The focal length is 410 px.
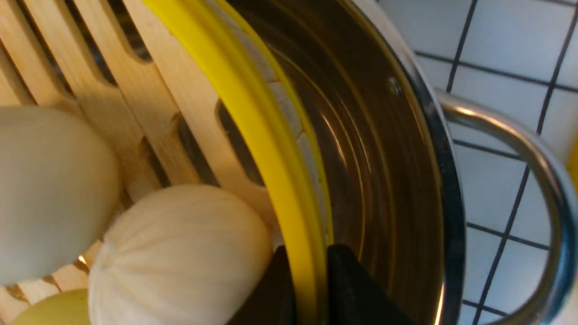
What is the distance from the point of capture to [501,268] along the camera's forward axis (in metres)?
0.204

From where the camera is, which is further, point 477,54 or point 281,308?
point 477,54

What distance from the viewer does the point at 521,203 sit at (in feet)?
0.658

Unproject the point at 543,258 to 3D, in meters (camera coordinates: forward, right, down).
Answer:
(0.200, 0.120, 0.043)

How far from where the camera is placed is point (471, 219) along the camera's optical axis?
0.206 meters

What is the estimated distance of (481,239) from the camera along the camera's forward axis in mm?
205

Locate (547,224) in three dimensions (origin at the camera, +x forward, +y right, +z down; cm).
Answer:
(19.9, 12.1, 2.6)

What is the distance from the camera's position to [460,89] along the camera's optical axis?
0.203 metres

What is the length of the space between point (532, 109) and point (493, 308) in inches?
3.93

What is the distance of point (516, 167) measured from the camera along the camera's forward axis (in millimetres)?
201

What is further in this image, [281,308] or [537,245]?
[537,245]

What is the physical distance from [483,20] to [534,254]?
117 millimetres

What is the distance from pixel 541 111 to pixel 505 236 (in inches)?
2.47

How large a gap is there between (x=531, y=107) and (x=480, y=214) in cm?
5.7

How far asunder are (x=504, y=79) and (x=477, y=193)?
5.7 cm

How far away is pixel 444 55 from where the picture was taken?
8.02 inches

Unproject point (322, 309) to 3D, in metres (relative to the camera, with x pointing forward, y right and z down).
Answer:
(0.090, 0.005, 0.031)

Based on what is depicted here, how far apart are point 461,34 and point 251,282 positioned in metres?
0.162

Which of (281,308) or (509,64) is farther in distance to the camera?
(509,64)

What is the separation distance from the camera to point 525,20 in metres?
0.197

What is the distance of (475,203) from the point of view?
8.05 inches
